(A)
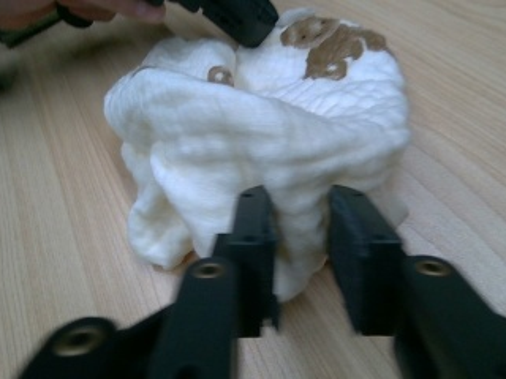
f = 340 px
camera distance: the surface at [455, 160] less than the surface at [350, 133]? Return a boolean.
False
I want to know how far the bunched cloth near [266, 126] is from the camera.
It's roughly 3.8 inches from the lens.
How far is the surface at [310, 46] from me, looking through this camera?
7.5 inches, roughly.
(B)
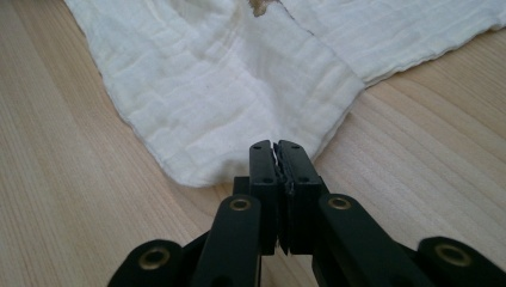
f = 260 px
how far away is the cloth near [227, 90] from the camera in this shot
Roughly 5.7 inches from the viewpoint.
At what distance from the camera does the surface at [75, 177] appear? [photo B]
It's roughly 5.6 inches from the lens.
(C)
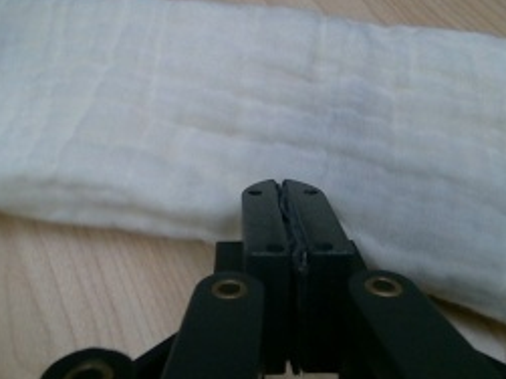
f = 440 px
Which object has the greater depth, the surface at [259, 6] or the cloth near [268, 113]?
It would be the surface at [259, 6].
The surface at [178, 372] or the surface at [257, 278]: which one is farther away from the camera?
The surface at [257, 278] is the more distant one.
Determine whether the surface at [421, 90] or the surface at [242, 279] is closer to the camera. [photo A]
The surface at [242, 279] is closest.
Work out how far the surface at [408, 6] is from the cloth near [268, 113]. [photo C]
Straight line: 2.8 inches.
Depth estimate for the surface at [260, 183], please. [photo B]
The depth is 2.9 inches.
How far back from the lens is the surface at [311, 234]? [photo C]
That's 3.1 inches.
